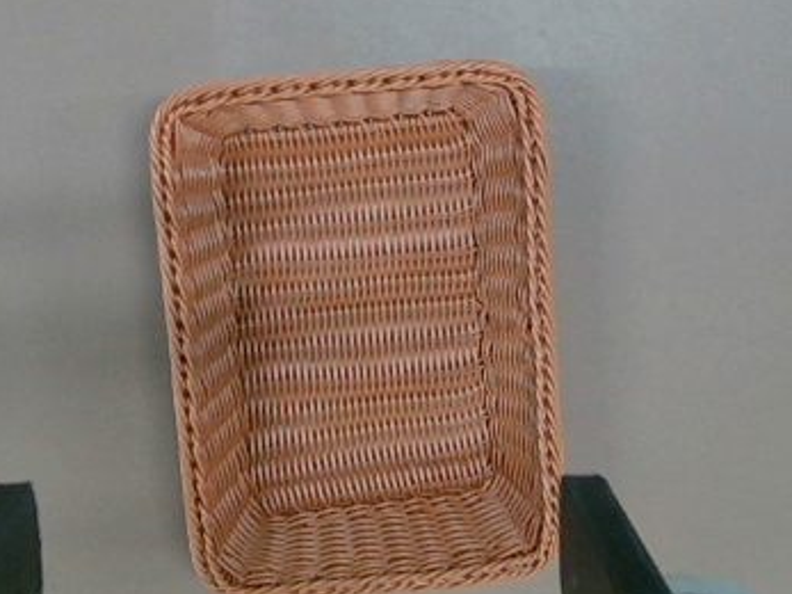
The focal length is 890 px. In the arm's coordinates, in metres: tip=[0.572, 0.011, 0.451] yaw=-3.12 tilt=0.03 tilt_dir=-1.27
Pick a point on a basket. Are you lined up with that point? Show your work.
Basket: at (350, 220)
Going straight down, the gripper lands at: (343, 205)
Error right in the image ≈ 0.004 m
Error up in the image ≈ -0.010 m
Image right, in the arm's axes = (cos(yaw), sin(yaw)) = (cos(-3.12), sin(-3.12)) = (-1.000, -0.022)
Image up, in the arm's axes = (-sin(yaw), cos(yaw)) = (0.022, -1.000)
Move = error right × image right + error up × image up = 0.004 × (-1.000, -0.022) + (-0.010) × (0.022, -1.000) = (-0.004, 0.010) m
Goal = tip + move = (0.572, 0.011) + (-0.004, 0.010) = (0.568, 0.021) m
Distance to move = √((-0.004)² + 0.010²) = 0.011 m
Lined up (within 0.02 m)? 0.011 < 0.02, so yes
